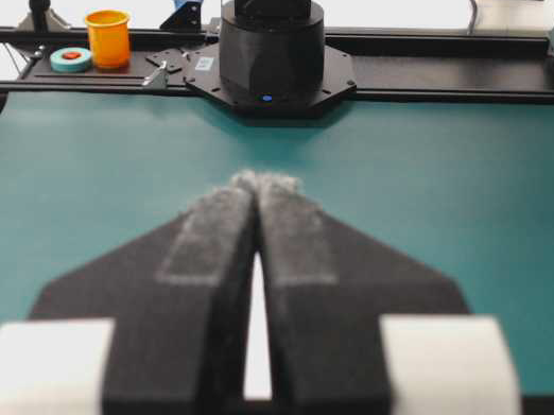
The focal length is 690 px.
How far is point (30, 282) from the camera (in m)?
0.090
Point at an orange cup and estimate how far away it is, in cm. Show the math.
Location: (107, 24)
Edges: (89, 39), (128, 38)
Apparent size = sqrt((128 - 89)^2 + (39 - 38)^2) = 39 px
True size ≈ 5.0 cm
Distance from the camera = focal length * true size / apparent size = 690 * 5.0 / 39 = 88.5 cm
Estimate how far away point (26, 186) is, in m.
0.654
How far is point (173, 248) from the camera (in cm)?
11.1
